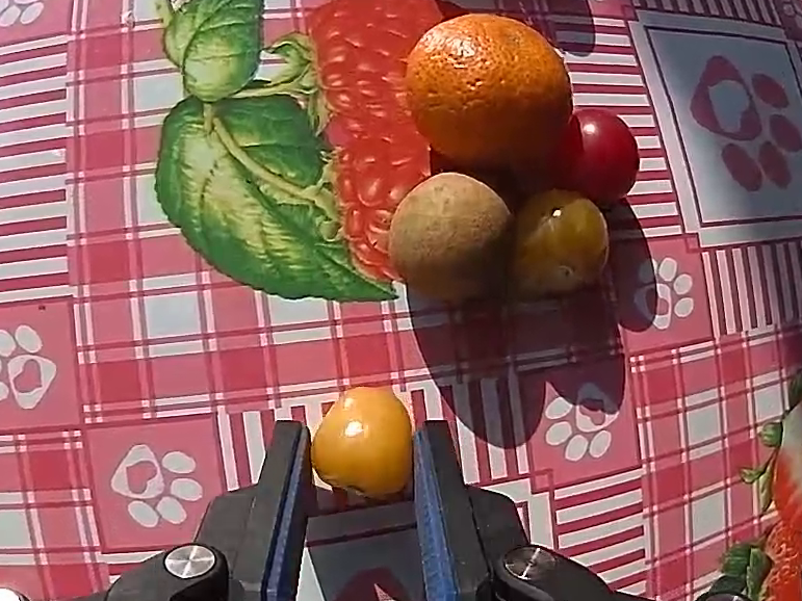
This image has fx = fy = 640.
Is the longan's center x pixel coordinate less than the red tomato located at [601, 155]'s? Format: JSON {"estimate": "yes"}
To put a marker next to the red tomato located at [601, 155] on the side farthest from the longan, should it go on the right or left of the red tomato located at [601, 155] in the photo? Format: JSON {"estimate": "right"}
